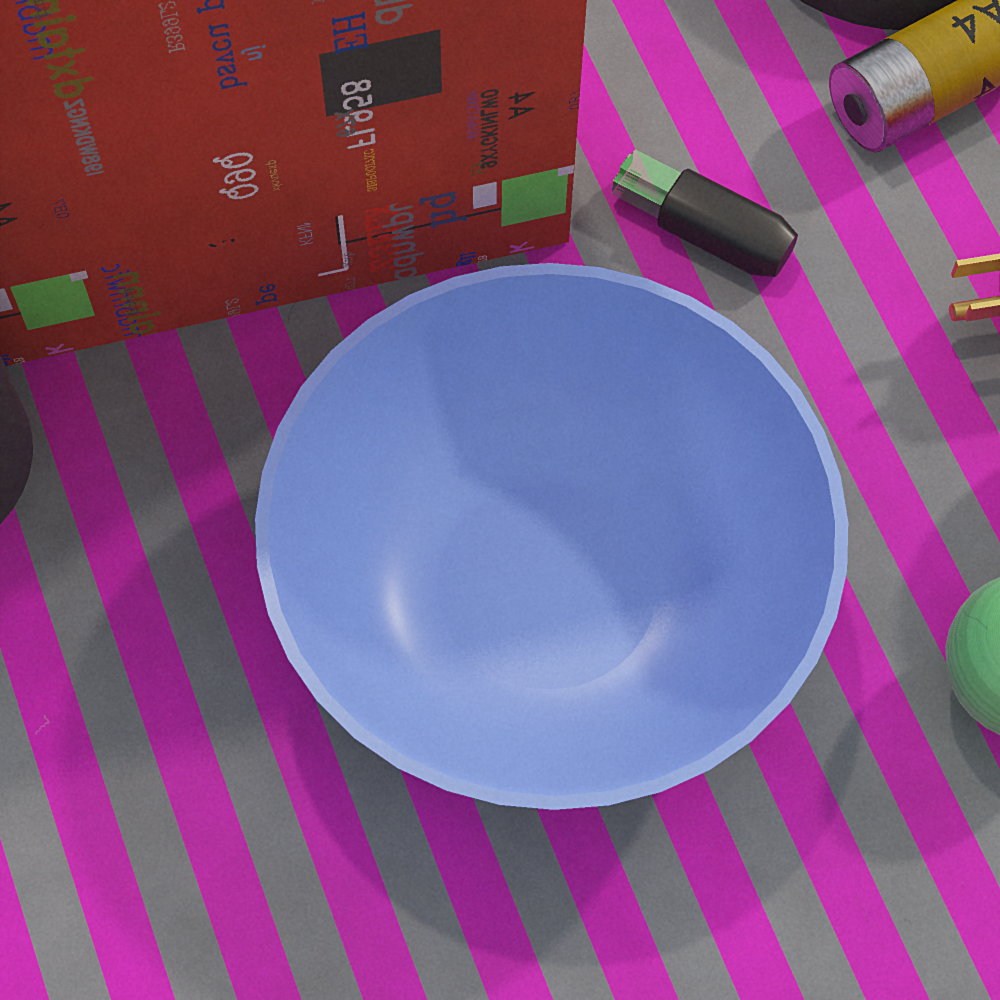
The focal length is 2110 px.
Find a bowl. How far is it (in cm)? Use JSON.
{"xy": [551, 536], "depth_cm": 52.1}
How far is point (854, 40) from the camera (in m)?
0.587
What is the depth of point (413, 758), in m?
0.465
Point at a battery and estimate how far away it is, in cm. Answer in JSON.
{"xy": [918, 74], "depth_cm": 55.2}
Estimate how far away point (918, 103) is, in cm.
55.4
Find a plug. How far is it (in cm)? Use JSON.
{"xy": [707, 214], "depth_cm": 54.7}
